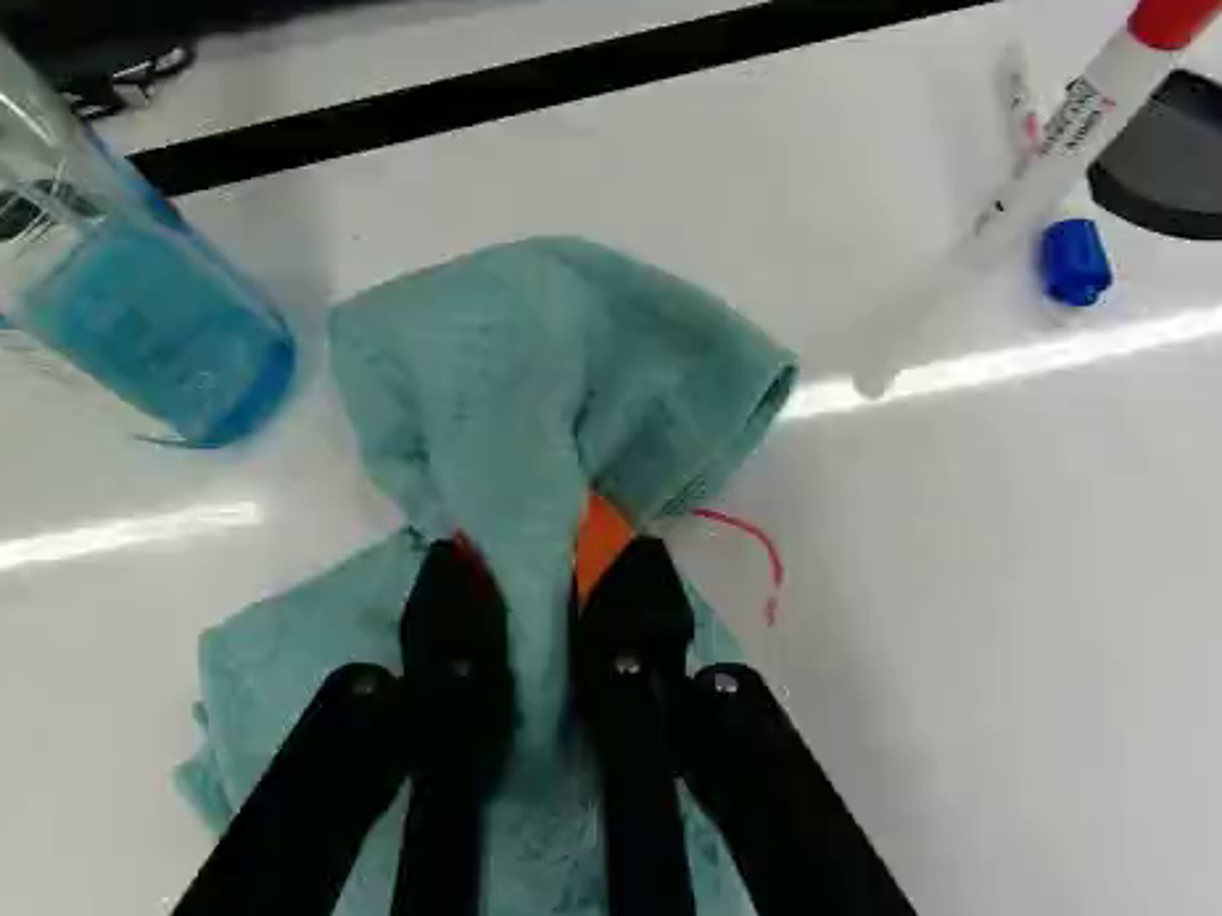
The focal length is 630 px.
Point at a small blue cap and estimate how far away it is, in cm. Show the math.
Pixel: (1075, 262)
Endpoints: (1058, 223), (1086, 308)
Size in pixels = sqrt((1086 - 1058)^2 + (308 - 223)^2) = 89 px
Real size ≈ 3.1 cm
Distance = focal length * real size / size in pixels = 630 * 3.1 / 89 = 21.9 cm
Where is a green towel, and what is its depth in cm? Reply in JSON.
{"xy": [558, 352], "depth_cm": 14.2}
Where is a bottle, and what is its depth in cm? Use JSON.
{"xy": [159, 312], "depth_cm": 17.8}
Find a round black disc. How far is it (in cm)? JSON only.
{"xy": [1196, 164], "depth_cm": 23.5}
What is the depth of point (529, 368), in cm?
13.9
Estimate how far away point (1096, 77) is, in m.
0.163
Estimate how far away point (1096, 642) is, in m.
0.182
